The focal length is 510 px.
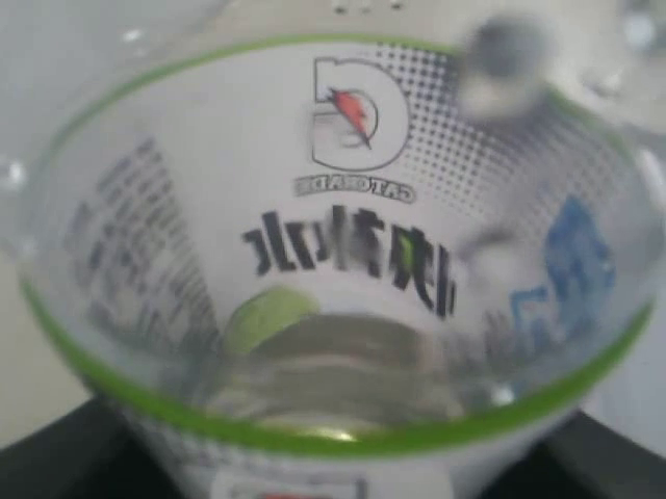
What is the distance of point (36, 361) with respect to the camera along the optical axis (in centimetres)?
22.5

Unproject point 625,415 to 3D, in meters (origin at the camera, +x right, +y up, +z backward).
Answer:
(0.098, -0.063, -0.172)

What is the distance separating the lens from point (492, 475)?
63 millimetres

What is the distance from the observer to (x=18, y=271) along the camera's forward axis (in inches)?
10.72

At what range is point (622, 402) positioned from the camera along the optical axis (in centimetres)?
17.5

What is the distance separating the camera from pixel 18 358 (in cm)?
22.8

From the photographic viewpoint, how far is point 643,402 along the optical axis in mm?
174

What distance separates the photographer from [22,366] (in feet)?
0.734

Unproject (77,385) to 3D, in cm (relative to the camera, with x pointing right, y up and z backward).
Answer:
(-10.4, -6.5, -21.3)

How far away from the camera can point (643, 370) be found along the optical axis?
18.3 cm

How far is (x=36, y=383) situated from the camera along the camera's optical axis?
0.216 meters
